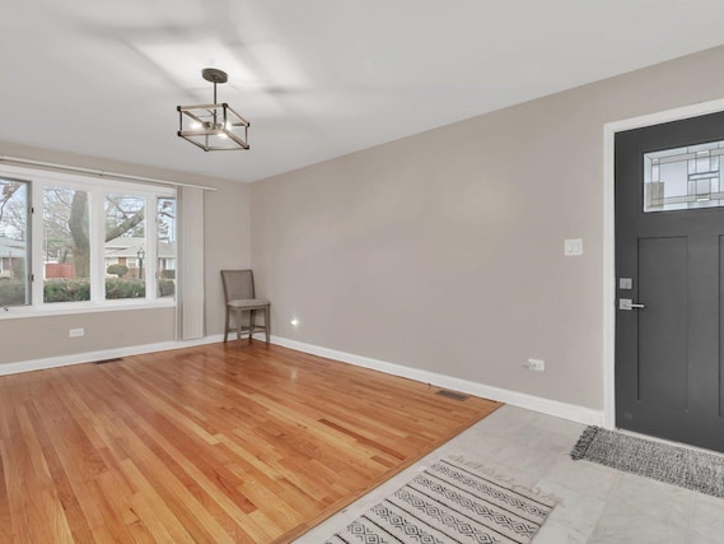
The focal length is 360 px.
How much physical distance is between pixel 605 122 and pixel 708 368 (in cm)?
181

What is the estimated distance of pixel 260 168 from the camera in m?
5.20

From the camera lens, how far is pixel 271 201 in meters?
5.66

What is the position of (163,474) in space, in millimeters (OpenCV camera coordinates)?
(-1150, 1178, 2169)

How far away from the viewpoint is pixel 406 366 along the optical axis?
388 cm

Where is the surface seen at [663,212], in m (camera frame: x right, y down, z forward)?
(2.07, -0.41, 2.42)

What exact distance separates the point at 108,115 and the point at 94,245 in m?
2.08

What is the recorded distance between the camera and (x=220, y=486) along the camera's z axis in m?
2.05

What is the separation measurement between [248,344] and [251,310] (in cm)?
56

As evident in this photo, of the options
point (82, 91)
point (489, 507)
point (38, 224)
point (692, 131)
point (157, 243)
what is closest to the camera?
point (489, 507)

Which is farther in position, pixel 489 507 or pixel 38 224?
pixel 38 224

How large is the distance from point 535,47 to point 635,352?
7.20 feet

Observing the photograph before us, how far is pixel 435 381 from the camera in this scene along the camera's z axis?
361 cm

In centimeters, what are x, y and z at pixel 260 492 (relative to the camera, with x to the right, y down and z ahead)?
(-55, 119, 199)

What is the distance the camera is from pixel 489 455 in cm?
231

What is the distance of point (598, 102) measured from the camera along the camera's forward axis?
265cm

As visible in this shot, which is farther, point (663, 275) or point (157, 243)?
point (157, 243)

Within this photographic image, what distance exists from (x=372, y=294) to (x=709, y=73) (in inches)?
129

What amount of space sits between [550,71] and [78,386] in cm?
502

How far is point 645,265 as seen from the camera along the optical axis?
2.49m

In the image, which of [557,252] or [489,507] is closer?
[489,507]

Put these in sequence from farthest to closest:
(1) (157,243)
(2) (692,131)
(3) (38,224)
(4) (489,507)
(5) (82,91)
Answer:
1. (1) (157,243)
2. (3) (38,224)
3. (5) (82,91)
4. (2) (692,131)
5. (4) (489,507)

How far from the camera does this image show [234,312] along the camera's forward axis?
591 centimetres
